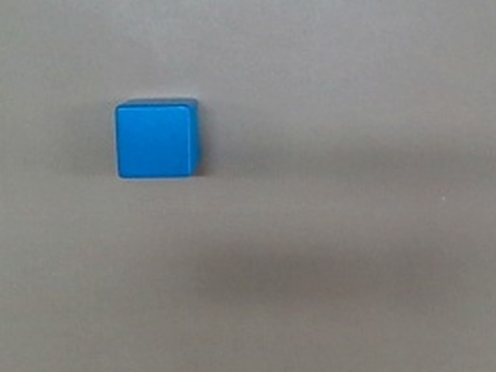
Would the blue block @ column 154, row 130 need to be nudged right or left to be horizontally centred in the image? right
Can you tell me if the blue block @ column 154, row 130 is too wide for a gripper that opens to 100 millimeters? no
